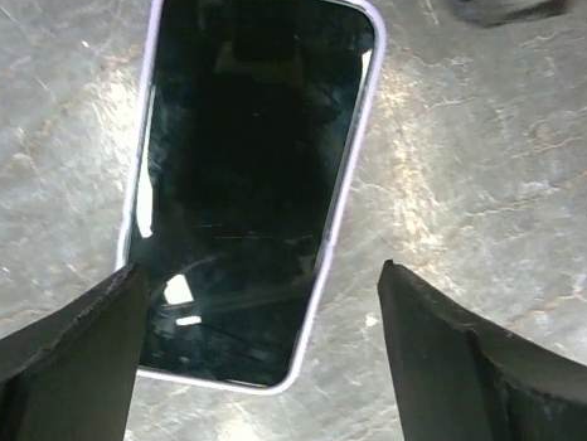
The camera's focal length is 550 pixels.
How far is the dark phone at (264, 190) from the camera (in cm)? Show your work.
Actual size ≈ 7.2 cm
Opposite edges: (140, 164), (335, 205)
Size in the image = √((335 - 140)² + (205 - 164)²) = 199 px
Distance from the camera = focal length · actual size / size in the image = 550 · 7.2 / 199 = 19.9 cm
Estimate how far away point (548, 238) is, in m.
0.212
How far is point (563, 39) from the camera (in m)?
0.188
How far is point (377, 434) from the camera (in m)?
0.240
